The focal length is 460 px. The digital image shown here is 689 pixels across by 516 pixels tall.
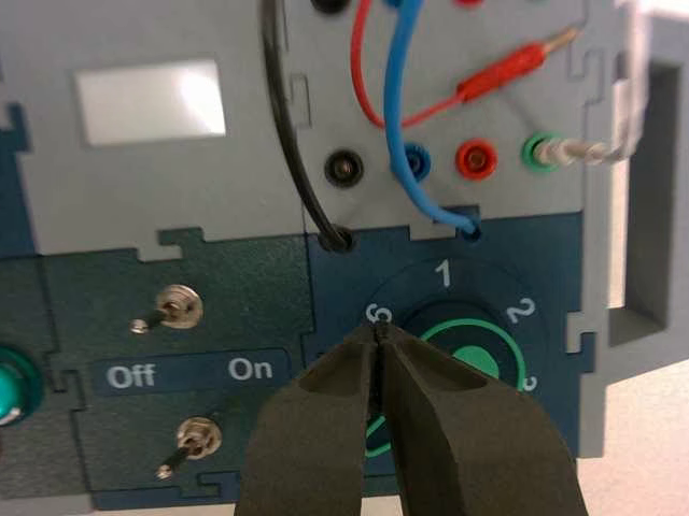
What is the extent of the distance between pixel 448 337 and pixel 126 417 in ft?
0.426

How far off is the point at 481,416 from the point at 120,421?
15.8cm

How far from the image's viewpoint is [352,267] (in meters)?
0.168

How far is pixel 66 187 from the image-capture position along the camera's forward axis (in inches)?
6.46

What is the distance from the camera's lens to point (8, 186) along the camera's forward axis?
0.164m

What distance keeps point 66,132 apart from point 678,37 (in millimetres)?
212

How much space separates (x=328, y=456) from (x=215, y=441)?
0.418ft

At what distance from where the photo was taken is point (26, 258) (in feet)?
0.556

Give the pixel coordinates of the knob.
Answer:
(477,352)

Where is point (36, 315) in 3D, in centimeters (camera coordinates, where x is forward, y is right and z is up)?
(17.4, -11.7, -2.2)

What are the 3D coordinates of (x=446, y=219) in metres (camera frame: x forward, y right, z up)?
(0.159, 0.035, 0.013)

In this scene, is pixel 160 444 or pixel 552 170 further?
pixel 160 444

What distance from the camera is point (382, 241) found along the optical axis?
16.6cm

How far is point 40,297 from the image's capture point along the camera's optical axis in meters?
0.172

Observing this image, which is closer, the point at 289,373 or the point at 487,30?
the point at 487,30

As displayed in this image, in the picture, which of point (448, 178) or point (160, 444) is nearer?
point (448, 178)

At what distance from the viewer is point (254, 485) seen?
0.070 meters

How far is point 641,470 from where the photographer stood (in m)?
0.277
